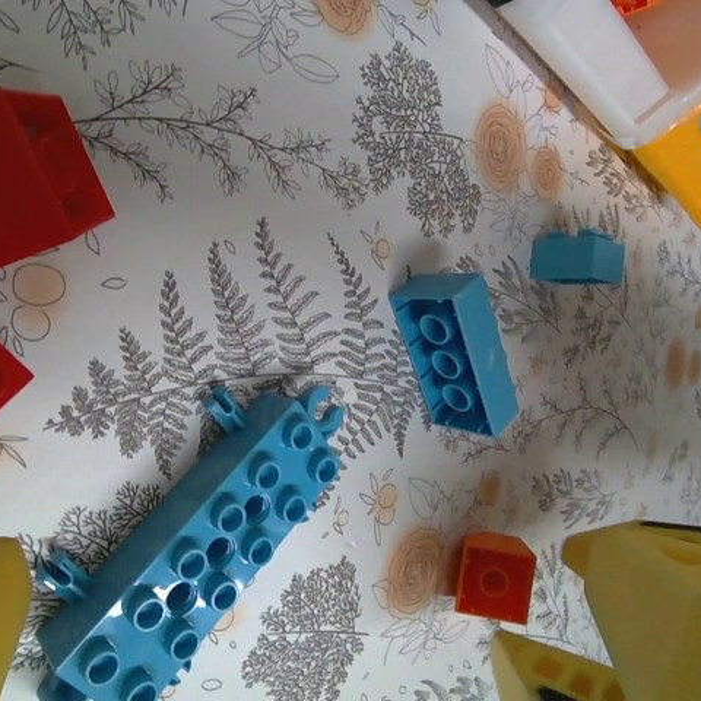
With fake shallow focus locked on the nearest part of the scene, which of the shorter blue brick seen at column 447, row 324 or the long blue brick seen at column 133, row 624 would look softer? The shorter blue brick
To close the sideways distance to the long blue brick seen at column 133, row 624, should the arm shift right or left as seen by the wrist camera? Left
Which way would a fan aimed from the shorter blue brick seen at column 447, row 324 at the long blue brick seen at column 133, row 624 push the air, left or right as seen by the camera? Left
